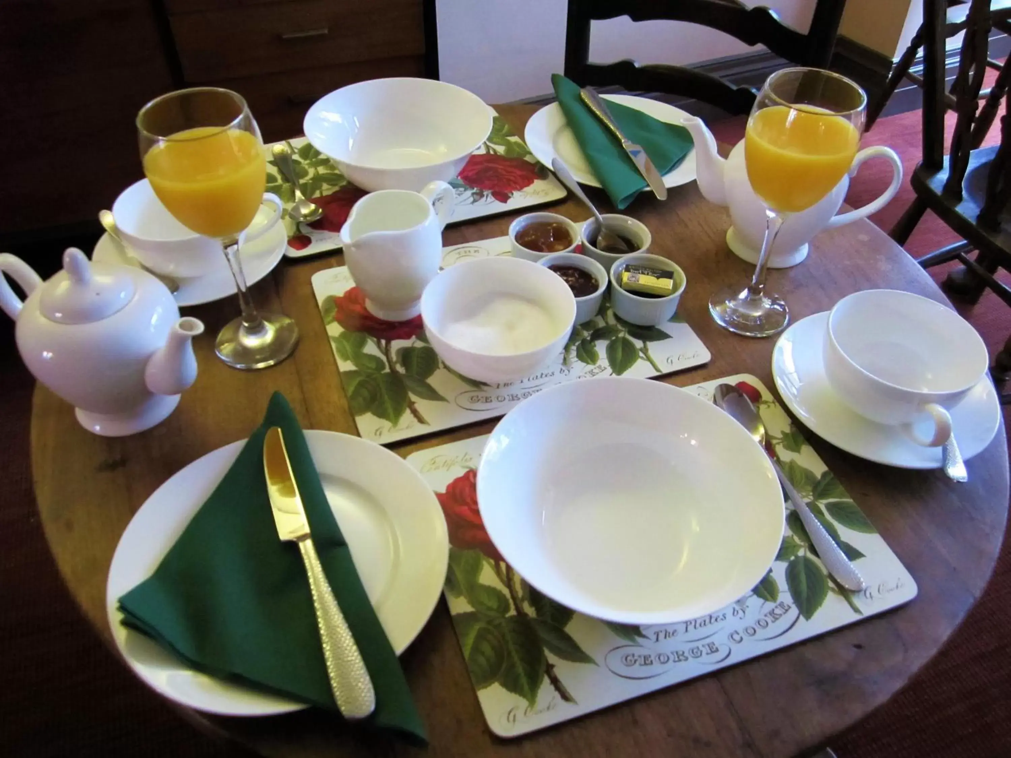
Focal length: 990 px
What's the distance from my viewpoint to the rose print placemat at (638, 661)?
A. 118.2 cm
B. 32.2 cm
C. 16.8 cm
D. 61.7 cm
D.
Can you tell how far the folded green napkin at (265, 589) is from the camera?
A. 127.1 cm
B. 30.8 cm
C. 62.6 cm
C.
Is the white dinner plate at (366, 523) less than 100 cm from the camera?
A. No
B. Yes
B.
